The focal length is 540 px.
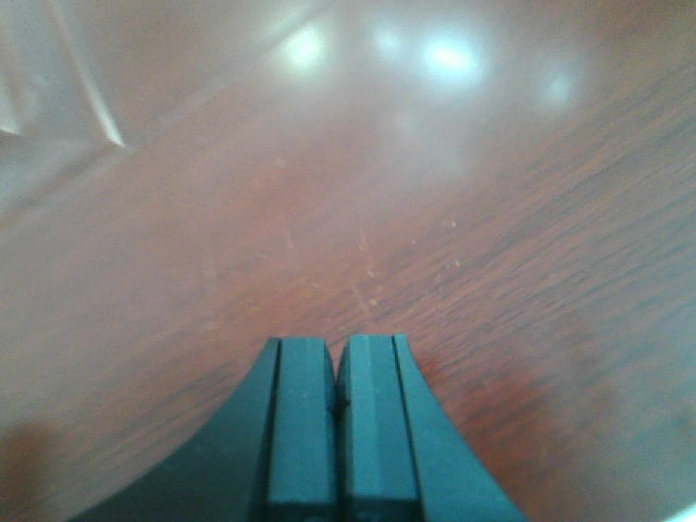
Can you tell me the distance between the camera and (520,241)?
18.7cm

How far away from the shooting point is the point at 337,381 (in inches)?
3.89

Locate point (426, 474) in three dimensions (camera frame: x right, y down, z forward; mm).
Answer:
(12, 31, 70)

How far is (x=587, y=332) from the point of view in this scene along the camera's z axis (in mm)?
171

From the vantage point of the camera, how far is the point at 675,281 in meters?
0.169

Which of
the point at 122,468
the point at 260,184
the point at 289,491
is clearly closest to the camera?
the point at 289,491

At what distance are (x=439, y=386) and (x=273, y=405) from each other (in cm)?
10.3

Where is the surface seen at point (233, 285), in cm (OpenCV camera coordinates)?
(-4.0, 1.9, 21.0)

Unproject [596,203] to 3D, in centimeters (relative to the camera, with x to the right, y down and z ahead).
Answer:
(8.9, -1.1, 18.5)

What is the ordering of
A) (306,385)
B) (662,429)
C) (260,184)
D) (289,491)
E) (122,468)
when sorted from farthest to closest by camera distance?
(260,184)
(122,468)
(662,429)
(306,385)
(289,491)

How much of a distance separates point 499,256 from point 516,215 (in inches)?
0.64

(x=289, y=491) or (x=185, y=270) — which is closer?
(x=289, y=491)

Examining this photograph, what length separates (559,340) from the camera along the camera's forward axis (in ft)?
0.563

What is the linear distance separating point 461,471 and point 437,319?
115mm

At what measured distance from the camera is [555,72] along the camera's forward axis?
0.210m

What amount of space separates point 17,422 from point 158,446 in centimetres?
6.1

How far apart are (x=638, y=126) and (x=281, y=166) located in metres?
0.136

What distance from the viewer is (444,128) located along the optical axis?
21.5 centimetres

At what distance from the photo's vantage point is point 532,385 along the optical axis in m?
0.169

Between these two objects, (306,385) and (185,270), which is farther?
(185,270)

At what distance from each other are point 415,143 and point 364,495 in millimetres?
166

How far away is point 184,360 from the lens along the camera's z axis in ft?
0.656
